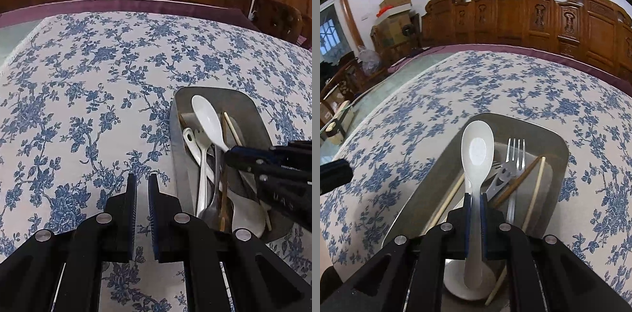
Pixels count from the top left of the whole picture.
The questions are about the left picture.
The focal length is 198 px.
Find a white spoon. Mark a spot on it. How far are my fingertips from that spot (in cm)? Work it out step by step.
Where the fingertips would meet: pixel (142, 182), depth ≈ 13.1 cm
White spoon: pixel (207, 118), depth ≈ 21.6 cm
Ahead = object depth - fingertip depth = 21.6 - 13.1 = 8.5 cm
Right of the fingertips ≈ 7.4 cm
Down from the fingertips ≈ -4.9 cm
Distance = √(ahead² + right² + down²) = √(8.5² + 7.4² + (-4.9)²) = 12.3 cm
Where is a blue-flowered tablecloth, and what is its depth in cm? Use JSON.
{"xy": [66, 105], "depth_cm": 29.7}
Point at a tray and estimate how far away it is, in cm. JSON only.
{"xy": [249, 112], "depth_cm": 26.1}
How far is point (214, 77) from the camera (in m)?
0.36
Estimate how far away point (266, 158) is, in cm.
15.8
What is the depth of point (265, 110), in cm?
32.1
